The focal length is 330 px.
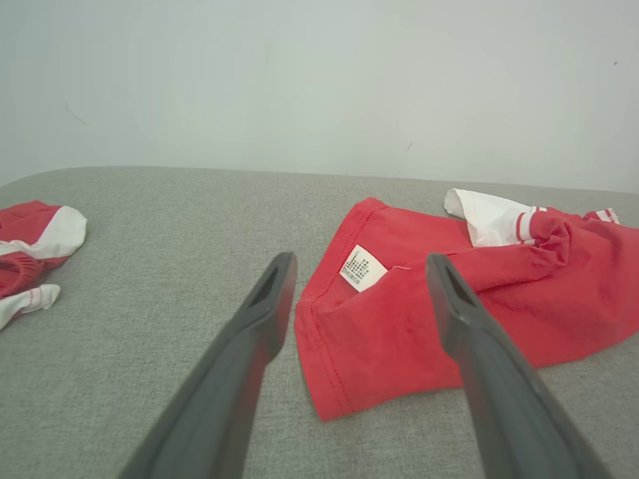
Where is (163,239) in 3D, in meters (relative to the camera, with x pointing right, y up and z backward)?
(-0.136, 0.000, -0.295)

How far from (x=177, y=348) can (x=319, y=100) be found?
50.6 cm

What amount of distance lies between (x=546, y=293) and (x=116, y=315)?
0.30 metres

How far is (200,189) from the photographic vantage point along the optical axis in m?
0.39

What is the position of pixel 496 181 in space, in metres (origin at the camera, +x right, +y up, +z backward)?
(0.396, 0.130, -0.690)

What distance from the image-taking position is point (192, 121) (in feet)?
1.97

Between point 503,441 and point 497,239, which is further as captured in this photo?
point 497,239

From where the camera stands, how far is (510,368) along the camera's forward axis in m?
0.06

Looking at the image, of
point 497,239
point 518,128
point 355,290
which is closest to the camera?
point 355,290

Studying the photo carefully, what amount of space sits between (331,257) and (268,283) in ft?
0.55

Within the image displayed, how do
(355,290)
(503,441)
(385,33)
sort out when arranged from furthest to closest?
1. (385,33)
2. (355,290)
3. (503,441)

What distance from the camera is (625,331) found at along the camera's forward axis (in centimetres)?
20.6

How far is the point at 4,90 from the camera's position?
0.56 meters

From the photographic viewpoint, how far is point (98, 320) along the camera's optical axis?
0.22 meters

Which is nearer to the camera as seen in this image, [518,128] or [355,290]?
[355,290]

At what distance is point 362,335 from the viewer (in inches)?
7.48

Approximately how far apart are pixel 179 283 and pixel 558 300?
0.28 m

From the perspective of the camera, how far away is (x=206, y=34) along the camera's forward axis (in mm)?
533

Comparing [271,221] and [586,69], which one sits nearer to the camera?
[271,221]

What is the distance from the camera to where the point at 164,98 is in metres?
0.58

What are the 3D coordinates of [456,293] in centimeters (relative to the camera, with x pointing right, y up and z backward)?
(3.8, -1.5, -8.6)

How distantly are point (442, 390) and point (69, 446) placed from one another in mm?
202

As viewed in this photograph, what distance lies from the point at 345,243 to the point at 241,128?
42.7 centimetres
